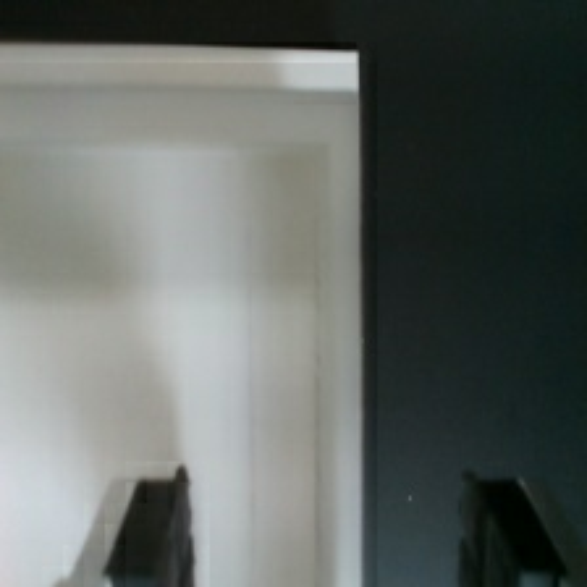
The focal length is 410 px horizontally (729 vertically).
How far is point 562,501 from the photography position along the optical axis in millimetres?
196

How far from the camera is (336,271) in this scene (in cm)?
16.9

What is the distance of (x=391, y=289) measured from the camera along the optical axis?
0.599ft

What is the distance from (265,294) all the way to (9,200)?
0.348 feet

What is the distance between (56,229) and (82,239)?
0.011 metres

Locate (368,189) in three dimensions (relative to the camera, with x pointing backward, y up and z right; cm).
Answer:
(-17.9, 2.4, 3.0)

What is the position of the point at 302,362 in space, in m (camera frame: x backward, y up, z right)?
(-0.182, -0.018, 0.002)

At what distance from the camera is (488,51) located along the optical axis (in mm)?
179

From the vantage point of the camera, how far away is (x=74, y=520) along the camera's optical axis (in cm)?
18.0

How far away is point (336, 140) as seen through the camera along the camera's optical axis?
0.164 m

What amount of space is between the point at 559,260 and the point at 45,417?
0.748 feet

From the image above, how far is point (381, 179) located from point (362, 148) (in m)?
0.011

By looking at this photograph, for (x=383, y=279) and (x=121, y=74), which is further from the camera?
(x=383, y=279)

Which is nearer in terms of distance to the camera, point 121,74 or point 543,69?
point 121,74

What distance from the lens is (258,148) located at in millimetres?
171

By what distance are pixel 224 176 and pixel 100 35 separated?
2.25 inches

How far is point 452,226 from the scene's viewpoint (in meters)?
0.183

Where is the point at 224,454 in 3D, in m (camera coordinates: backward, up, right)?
(-0.183, -0.041, -0.033)

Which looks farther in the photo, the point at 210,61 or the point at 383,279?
the point at 383,279

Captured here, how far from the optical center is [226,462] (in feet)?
0.601

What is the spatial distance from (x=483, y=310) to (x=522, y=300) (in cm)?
1.8
